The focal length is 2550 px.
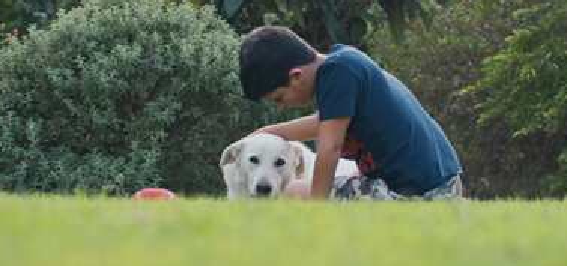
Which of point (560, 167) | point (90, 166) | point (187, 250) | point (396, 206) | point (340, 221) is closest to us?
point (187, 250)

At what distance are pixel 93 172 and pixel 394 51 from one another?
1057cm

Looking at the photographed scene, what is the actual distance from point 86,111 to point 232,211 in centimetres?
1007

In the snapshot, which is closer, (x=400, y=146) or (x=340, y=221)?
(x=340, y=221)

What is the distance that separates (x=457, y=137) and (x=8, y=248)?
21.5m

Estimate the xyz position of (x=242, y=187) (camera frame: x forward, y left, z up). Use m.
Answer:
(16.58, 0.26, -0.35)

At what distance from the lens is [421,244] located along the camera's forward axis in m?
8.41

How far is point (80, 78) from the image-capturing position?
20.5 m

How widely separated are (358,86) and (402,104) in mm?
500

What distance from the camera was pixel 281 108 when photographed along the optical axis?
73.8ft

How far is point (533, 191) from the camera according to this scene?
28149mm

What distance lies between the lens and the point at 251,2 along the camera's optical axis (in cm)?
2624

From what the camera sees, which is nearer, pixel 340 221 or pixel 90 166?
pixel 340 221

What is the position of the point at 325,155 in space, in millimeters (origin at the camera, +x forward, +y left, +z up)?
(14717, -243, -130)

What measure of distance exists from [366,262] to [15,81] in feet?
43.6

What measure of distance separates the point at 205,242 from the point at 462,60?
2128 centimetres

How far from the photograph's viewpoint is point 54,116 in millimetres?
20580

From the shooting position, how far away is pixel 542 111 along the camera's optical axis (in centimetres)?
2479

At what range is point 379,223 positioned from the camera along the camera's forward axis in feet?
31.7

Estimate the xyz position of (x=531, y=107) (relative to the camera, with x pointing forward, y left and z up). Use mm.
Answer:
(25244, -2456, 253)

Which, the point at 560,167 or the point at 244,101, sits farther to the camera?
the point at 560,167

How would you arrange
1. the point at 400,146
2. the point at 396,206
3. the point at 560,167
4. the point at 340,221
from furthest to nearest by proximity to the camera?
the point at 560,167, the point at 400,146, the point at 396,206, the point at 340,221

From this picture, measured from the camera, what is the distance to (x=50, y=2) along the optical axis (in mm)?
33588
